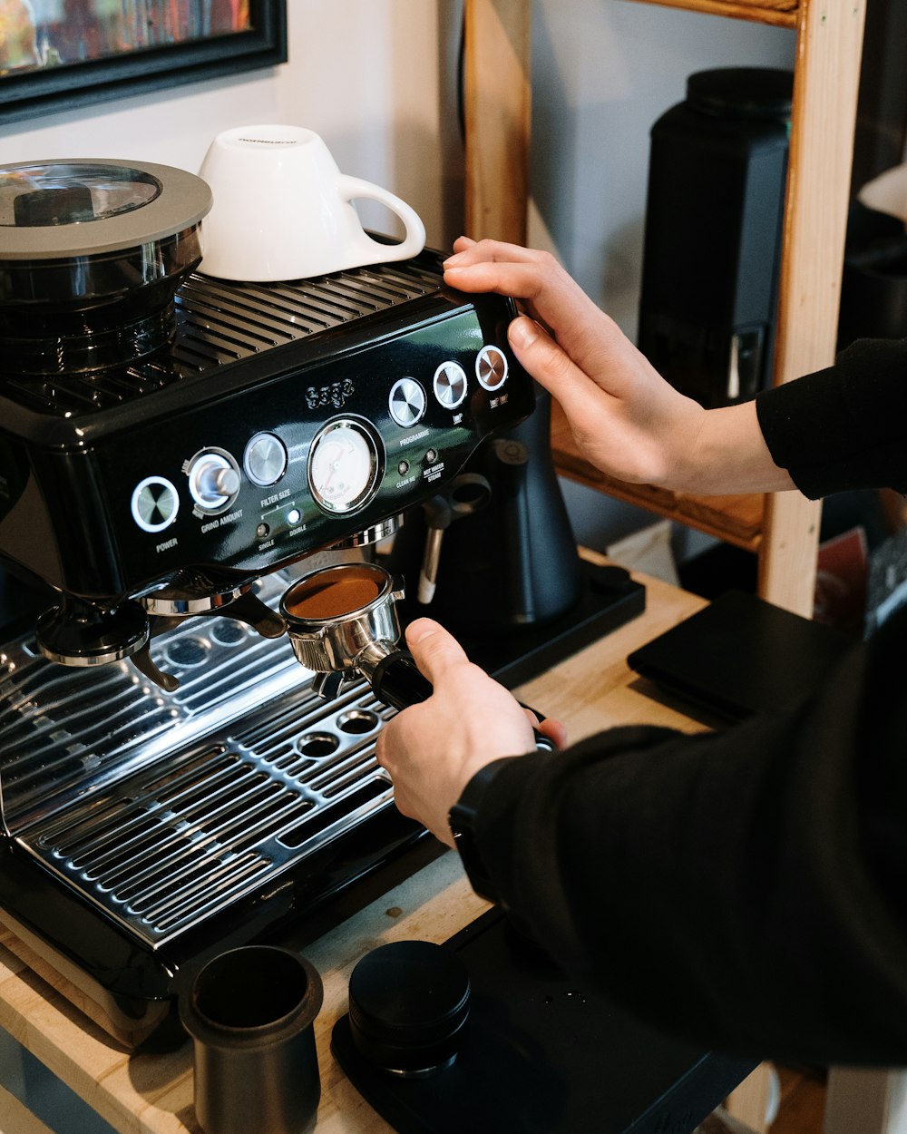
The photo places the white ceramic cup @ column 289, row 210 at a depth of 4 ft.
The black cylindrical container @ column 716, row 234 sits 5 ft from the camera.
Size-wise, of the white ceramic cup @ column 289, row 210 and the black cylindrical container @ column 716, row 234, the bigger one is the black cylindrical container.
